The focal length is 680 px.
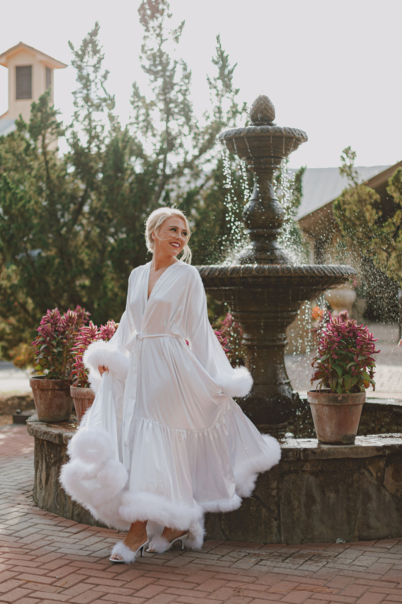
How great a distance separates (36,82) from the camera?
3075 centimetres

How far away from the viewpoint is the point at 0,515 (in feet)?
15.2

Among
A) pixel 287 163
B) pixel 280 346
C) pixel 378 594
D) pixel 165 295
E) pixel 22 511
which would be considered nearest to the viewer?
pixel 378 594

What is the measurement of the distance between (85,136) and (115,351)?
694cm

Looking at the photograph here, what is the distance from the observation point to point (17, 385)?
13.3 meters

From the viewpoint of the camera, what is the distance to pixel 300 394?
6.70 metres

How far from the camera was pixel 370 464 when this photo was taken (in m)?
4.05

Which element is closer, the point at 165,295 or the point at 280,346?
the point at 165,295

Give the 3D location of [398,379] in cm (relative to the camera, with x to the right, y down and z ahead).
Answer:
(356, 139, 1224)

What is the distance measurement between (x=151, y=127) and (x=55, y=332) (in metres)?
6.02

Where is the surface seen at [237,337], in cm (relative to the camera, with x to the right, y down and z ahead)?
(43, 42, 795)

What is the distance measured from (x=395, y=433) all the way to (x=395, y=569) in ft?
6.89

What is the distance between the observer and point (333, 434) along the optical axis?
4.07 metres

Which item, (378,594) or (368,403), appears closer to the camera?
(378,594)

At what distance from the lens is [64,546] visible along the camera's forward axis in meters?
3.95

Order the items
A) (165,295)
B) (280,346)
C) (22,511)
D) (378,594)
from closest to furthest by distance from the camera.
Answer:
(378,594) → (165,295) → (22,511) → (280,346)

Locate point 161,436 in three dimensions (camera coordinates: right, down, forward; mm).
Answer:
(-212, 718, 3641)

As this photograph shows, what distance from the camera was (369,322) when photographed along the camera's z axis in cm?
1574

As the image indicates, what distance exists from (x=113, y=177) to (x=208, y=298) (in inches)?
85.3

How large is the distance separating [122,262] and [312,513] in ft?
19.5

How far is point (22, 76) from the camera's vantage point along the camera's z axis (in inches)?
1231

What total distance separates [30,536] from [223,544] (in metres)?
1.18

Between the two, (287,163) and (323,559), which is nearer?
(323,559)
